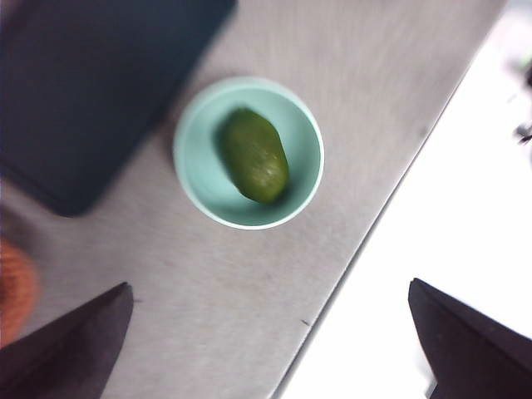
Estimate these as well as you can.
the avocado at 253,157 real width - 2.0 inches.
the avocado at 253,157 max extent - 3.4 inches.
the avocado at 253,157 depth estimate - 12.4 inches.
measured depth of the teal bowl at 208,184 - 13.4 inches.
